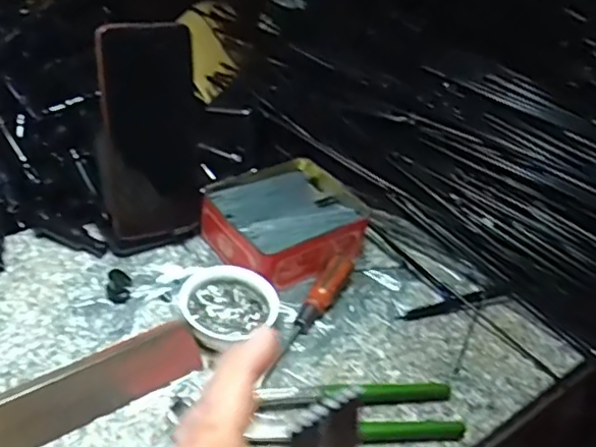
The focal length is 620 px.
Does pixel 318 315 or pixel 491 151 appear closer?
pixel 318 315

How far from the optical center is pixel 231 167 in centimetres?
56.7

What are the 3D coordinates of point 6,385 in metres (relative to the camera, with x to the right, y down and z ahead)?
(-0.198, 0.110, 0.401)

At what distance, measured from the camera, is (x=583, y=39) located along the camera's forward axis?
0.666 meters

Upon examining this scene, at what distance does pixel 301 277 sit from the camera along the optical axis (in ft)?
1.716

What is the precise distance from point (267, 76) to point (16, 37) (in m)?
0.251

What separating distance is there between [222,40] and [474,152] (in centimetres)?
31.5

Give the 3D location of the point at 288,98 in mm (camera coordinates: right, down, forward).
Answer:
(-10, -128, 634)

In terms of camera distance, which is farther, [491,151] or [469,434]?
[491,151]

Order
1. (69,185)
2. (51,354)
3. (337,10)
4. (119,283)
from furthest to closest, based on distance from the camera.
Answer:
(337,10) > (69,185) > (119,283) > (51,354)

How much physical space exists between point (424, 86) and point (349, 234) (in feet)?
0.587

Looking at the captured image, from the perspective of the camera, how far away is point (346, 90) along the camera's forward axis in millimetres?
629

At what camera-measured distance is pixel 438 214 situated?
0.569 metres

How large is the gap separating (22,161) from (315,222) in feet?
0.841

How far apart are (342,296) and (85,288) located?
0.701 feet

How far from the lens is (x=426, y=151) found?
1.930 ft

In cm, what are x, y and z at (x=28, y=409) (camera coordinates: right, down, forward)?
(-17.0, 11.8, 37.2)

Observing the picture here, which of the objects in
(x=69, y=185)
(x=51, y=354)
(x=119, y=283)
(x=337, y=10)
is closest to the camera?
(x=51, y=354)

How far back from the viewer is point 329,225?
21.02 inches

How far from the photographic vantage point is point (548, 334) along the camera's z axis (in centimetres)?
52.9

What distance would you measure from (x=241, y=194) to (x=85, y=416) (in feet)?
0.790

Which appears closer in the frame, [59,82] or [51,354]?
[51,354]

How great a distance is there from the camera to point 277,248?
19.53 inches
